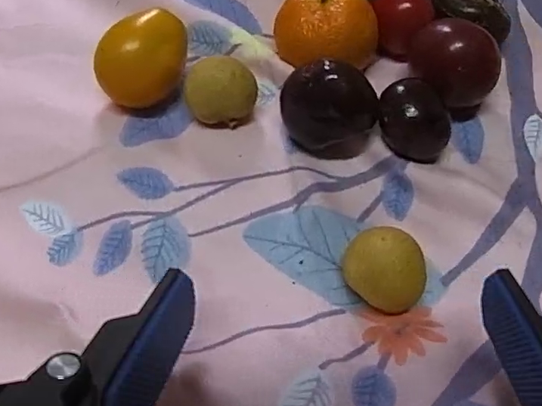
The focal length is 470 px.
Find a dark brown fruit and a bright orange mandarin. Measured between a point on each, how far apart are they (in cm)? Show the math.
Dark brown fruit: at (413, 119), depth ~ 16.7 cm
Bright orange mandarin: at (321, 17), depth ~ 18.3 cm
Offset across the image ~ 5.5 cm
Depth offset = 18.3 - 16.7 = 1.6 cm
Total distance = sqrt(offset across the image**2 + depth offset**2) = sqrt(5.5**2 + 1.6**2) = 5.7 cm
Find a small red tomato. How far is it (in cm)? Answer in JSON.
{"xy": [401, 10], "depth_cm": 20.1}
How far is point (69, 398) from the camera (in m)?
0.064
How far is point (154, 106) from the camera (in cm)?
18.4
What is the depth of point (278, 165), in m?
0.174
